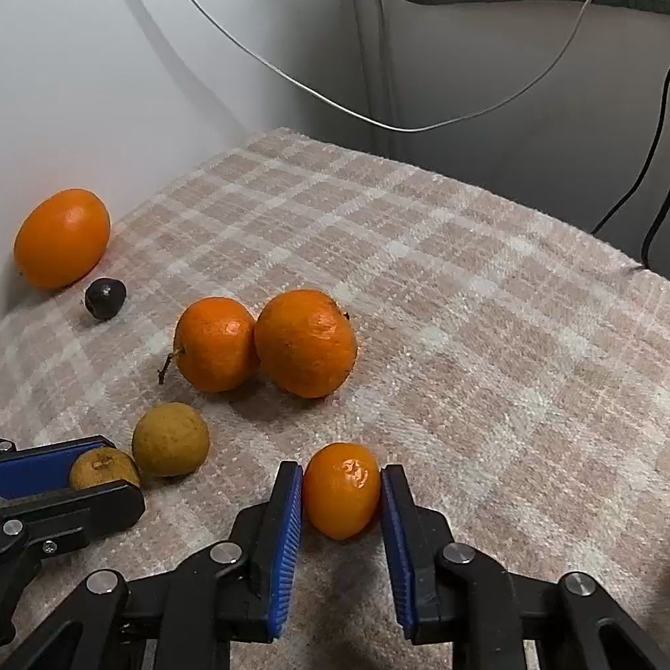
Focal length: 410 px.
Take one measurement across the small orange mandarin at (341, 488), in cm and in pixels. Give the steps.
Physical span ≈ 2.9 cm
Endpoints: (337, 540), (345, 442)
Span in pixels = sqrt((345 - 337)^2 + (540 - 442)^2) = 98 px
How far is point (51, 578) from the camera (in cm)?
11.7
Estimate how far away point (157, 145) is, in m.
0.267
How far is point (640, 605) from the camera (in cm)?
8.7
